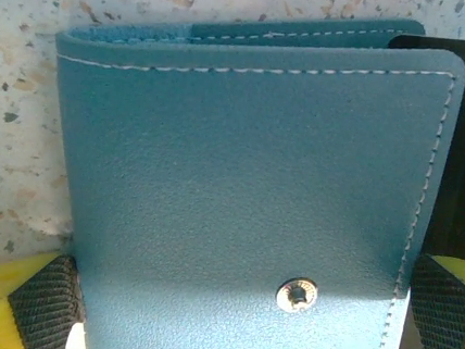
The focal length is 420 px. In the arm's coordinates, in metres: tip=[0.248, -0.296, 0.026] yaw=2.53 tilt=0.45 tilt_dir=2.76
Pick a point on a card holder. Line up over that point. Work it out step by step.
Card holder: pixel (249, 220)
Spot straight below the gripper: (243, 276)
Gap right in the image: about -0.002 m
Gap up in the image: about 0.019 m
Image right, in the arm's axes = (cos(yaw), sin(yaw)) = (cos(2.53), sin(2.53)) = (-0.819, 0.574)
Image up, in the arm's axes = (-sin(yaw), cos(yaw)) = (-0.574, -0.819)
Move = gap right * image right + gap up * image up = -0.002 * (-0.819, 0.574) + 0.019 * (-0.574, -0.819) = (-0.009, -0.017) m
Goal = tip + move = (0.248, -0.296) + (-0.009, -0.017) = (0.239, -0.313) m
Length of the move = sqrt((-0.009)^2 + (-0.017)^2) = 0.019 m
Lined up before the move (within 0.02 m)? 0.019 < 0.02, so yes
